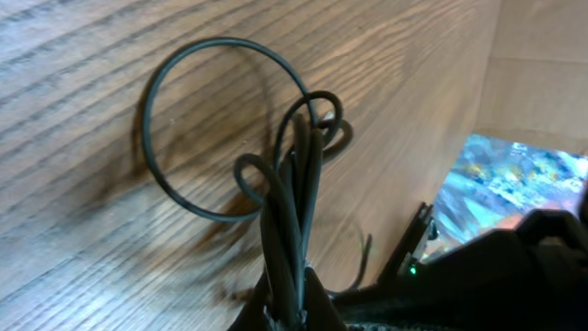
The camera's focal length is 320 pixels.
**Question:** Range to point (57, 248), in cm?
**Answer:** 11.2 centimetres

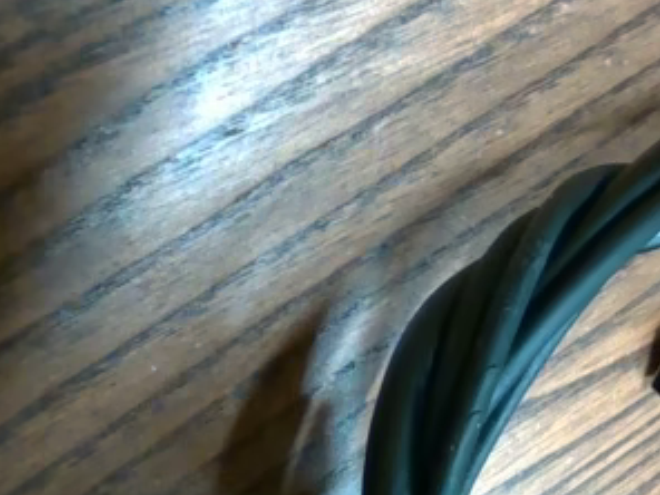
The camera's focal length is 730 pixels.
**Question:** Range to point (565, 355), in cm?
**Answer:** 11.4 centimetres

